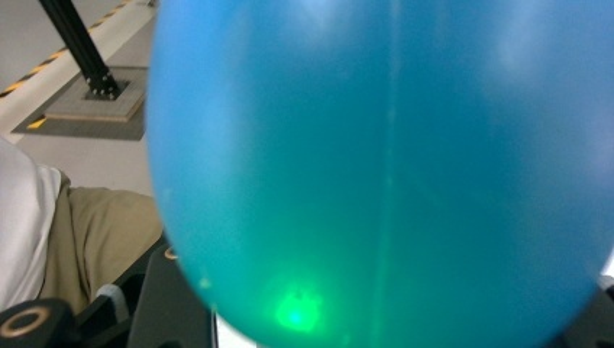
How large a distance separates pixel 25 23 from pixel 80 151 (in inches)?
49.28

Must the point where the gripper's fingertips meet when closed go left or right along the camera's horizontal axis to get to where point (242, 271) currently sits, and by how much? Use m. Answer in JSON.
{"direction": "left", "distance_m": 0.020}

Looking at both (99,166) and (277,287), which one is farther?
(99,166)

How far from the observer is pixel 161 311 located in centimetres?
6.3

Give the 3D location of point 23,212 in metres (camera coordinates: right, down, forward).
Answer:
(-0.327, 0.045, 0.361)

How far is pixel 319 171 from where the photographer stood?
4.8cm

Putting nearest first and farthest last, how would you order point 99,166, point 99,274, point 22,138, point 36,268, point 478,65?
point 478,65, point 36,268, point 99,274, point 99,166, point 22,138

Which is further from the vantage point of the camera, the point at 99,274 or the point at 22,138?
the point at 22,138

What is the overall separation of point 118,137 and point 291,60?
1523 millimetres

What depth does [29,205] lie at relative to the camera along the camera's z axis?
14.55 inches

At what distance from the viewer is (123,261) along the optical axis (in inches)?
16.03

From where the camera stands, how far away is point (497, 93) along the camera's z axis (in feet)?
0.14

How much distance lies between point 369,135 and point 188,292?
5.1cm

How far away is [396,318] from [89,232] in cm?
46.5

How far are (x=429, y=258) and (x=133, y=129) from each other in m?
1.53

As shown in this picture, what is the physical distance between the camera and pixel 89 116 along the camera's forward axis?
4.673 feet

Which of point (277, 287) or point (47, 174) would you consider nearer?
point (277, 287)

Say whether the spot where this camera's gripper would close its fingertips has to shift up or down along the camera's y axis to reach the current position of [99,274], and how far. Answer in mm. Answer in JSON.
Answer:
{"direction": "down", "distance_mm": 122}

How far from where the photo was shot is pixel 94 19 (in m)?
2.11

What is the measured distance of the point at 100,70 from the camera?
1.46 metres

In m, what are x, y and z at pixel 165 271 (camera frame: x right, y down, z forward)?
(-0.033, 0.023, 0.073)

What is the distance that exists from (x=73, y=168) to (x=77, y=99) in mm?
522

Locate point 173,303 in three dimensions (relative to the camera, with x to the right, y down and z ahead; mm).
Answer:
(-28, 27, 65)

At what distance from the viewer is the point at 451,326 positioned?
53mm

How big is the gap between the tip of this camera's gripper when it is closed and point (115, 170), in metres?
1.30

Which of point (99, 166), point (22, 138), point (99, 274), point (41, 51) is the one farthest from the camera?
point (41, 51)

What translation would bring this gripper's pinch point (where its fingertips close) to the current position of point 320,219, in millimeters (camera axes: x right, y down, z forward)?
(-7, 1, -63)
